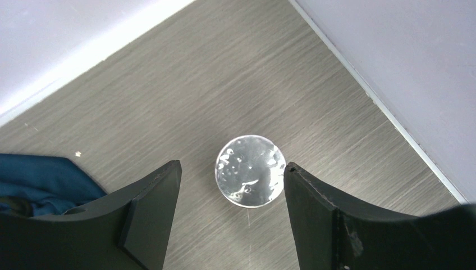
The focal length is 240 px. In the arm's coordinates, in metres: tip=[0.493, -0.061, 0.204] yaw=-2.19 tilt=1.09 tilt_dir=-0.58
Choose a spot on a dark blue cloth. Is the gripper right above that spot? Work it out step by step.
Dark blue cloth: pixel (45, 180)
Going straight down, the gripper lands at: (233, 172)
Gap right in the picture ~ -0.260 m
Gap up in the picture ~ -0.001 m
Picture right, in the arm's axes = (cos(yaw), sin(yaw)) = (cos(-2.19), sin(-2.19)) = (-0.580, -0.814)
Picture up, in the arm's axes = (-sin(yaw), cos(yaw)) = (0.814, -0.580)
Move = gap right * picture right + gap up * picture up = -0.260 * (-0.580, -0.814) + (-0.001) * (0.814, -0.580) = (0.150, 0.212) m
Goal = tip + move = (0.493, -0.061) + (0.150, 0.212) = (0.643, 0.151) m
Length of the move = sqrt(0.150**2 + 0.212**2) = 0.260 m
Lined up (within 0.02 m)? 0.260 >= 0.02, so no
